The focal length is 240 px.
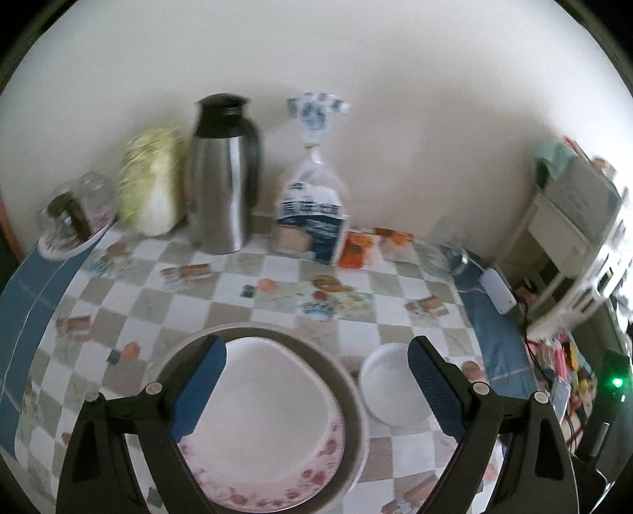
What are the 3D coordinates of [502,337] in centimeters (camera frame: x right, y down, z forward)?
(41.3, 14.6, 40.6)

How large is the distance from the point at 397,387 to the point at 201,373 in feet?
0.935

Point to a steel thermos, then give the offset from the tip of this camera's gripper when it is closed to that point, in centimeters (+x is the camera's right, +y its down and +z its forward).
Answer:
(226,174), offset (-13.9, -18.6, 20.7)

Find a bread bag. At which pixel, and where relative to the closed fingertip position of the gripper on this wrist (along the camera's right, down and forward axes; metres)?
(313, 214), offset (-0.004, -0.127, 0.250)

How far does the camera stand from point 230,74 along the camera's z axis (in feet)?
1.091

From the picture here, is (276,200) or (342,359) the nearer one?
(342,359)

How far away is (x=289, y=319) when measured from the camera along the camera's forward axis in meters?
0.359

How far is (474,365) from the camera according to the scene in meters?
0.349

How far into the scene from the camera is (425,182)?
0.486m

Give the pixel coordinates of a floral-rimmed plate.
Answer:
(273, 435)

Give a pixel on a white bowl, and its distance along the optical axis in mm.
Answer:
[390,386], 290 mm

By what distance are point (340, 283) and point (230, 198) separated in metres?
0.238

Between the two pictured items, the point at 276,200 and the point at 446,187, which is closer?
the point at 276,200

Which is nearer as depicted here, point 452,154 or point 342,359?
point 342,359

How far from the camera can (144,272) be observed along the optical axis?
1.161 feet

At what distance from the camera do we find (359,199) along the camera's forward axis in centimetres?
52.3

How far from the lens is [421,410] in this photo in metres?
0.249

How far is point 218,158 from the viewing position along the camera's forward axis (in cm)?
31.7

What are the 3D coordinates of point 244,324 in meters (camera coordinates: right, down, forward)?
(-0.082, 0.060, 0.269)

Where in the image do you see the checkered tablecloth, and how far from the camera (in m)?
[277, 312], 0.362 m

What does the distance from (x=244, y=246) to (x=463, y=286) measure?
1.614 ft

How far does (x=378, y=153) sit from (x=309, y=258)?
0.261m

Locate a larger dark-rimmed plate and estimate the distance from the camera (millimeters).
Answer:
(356, 403), 235 millimeters
